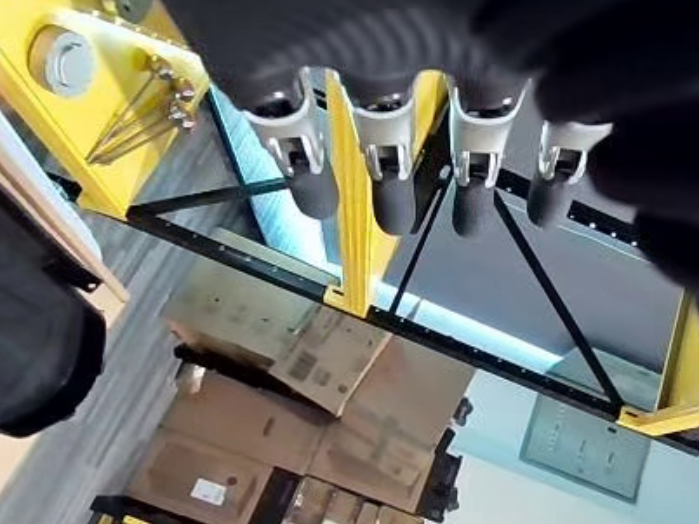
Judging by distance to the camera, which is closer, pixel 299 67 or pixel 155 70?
pixel 299 67

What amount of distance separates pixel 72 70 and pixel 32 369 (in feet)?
1.715

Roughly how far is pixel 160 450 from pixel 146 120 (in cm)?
131.0

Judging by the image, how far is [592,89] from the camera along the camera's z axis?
2.94 inches

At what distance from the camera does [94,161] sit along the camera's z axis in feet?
3.261

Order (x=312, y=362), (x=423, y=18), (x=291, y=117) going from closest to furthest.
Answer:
1. (x=423, y=18)
2. (x=291, y=117)
3. (x=312, y=362)

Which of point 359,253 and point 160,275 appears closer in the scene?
point 359,253

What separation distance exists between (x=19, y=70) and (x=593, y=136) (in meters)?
0.839

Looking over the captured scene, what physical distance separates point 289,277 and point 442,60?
3.416 ft

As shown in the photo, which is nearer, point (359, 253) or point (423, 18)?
point (423, 18)

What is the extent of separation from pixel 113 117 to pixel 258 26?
98.7 cm

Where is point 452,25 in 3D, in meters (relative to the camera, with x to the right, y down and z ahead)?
(0.015, -0.033, 0.082)

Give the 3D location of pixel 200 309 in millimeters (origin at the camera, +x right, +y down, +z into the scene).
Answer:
(-441, 153, 1761)

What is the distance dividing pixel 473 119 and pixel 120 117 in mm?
960

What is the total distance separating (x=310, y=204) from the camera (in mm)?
179

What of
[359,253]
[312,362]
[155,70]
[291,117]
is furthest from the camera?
[312,362]

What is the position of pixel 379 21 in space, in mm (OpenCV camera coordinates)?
(5, -34, 86)

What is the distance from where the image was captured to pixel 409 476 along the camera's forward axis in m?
1.724

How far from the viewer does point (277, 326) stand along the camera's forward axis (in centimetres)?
171.9

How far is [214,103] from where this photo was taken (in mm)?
1582

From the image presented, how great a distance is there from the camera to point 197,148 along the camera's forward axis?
5.292ft

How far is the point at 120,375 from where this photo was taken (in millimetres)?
1714

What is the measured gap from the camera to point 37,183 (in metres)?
0.496
